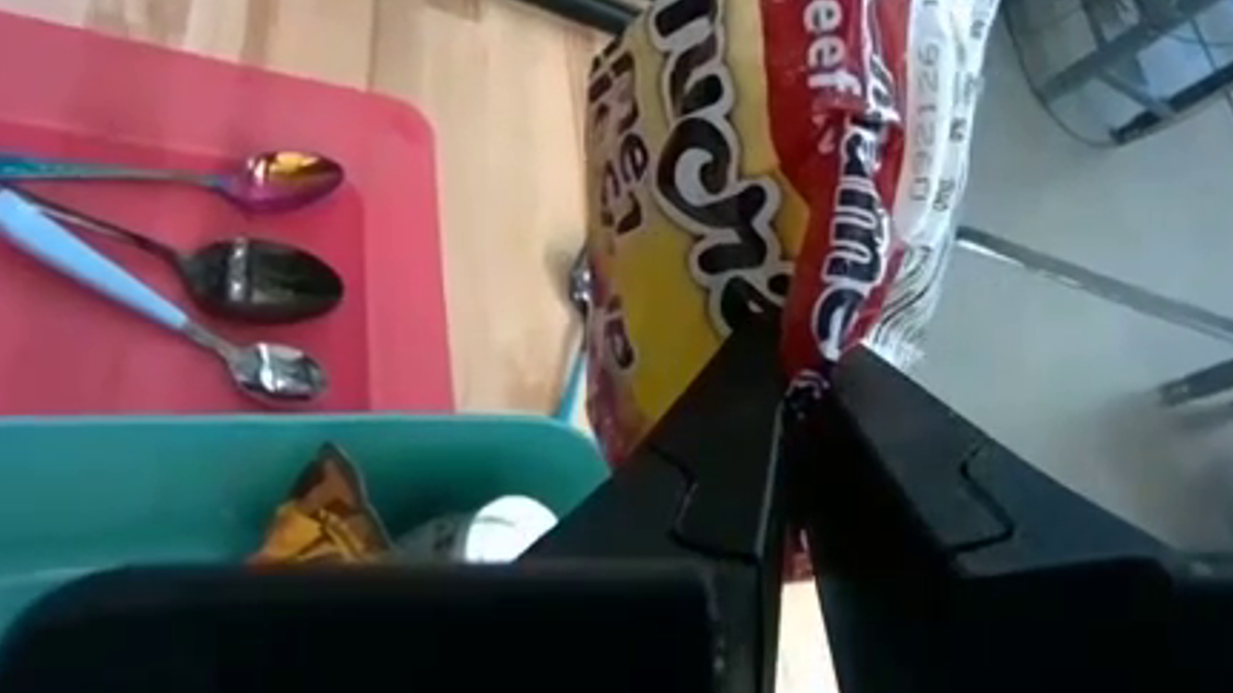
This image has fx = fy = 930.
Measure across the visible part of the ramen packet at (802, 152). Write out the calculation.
True size: about 5.1 cm
Endpoints: (591, 111), (962, 184)
Apparent size = sqrt((962 - 591)^2 + (184 - 111)^2) = 378 px
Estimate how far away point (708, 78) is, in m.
0.12
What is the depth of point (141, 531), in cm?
35.5
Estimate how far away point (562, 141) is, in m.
0.63
